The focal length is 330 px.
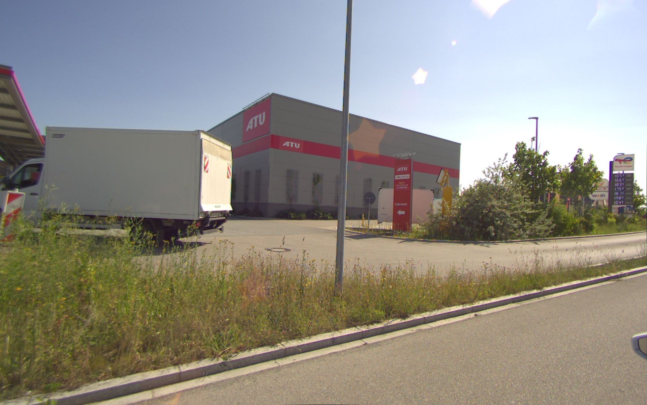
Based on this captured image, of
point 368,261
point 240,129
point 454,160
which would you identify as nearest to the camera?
point 368,261

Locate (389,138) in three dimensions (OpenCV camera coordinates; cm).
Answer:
(628, -636, 3311)

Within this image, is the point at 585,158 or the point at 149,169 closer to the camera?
the point at 149,169

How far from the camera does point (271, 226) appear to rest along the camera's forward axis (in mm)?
16816

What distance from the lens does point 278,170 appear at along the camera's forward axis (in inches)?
1021

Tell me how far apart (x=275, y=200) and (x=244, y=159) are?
234 inches

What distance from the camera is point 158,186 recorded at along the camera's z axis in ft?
29.7

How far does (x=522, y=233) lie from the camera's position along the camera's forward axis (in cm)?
1588

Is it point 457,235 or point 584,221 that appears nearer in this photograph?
point 457,235

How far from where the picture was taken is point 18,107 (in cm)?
1705

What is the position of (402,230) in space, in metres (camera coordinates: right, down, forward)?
(3.88, 1.23, 16.80)

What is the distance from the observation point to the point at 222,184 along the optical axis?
10.3 m

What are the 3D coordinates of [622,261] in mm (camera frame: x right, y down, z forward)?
(8250, 1514, 9214)

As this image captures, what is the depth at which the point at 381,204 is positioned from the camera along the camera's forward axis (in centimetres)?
1947

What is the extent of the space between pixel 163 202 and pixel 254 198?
18027mm

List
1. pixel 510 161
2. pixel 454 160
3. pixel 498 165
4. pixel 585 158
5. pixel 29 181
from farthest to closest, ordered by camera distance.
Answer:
pixel 454 160
pixel 585 158
pixel 510 161
pixel 498 165
pixel 29 181

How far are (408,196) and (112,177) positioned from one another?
480 inches

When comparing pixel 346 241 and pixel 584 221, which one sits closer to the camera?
pixel 346 241

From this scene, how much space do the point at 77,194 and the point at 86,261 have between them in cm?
601

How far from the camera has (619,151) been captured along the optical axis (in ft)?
95.3

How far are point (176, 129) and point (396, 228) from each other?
36.9 ft

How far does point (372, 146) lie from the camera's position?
104 ft

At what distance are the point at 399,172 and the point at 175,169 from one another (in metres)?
10.9
